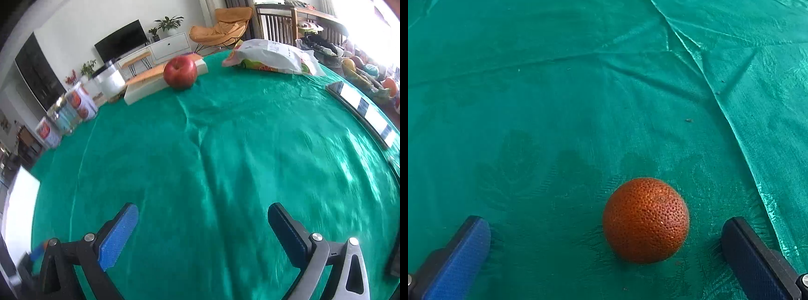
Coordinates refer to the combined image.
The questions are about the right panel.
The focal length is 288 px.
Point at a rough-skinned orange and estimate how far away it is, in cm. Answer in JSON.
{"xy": [645, 220], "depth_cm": 8.9}
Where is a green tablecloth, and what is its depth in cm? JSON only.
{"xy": [559, 73], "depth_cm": 17.0}
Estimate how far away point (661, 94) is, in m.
0.16
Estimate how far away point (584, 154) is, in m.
0.14
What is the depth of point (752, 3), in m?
0.24
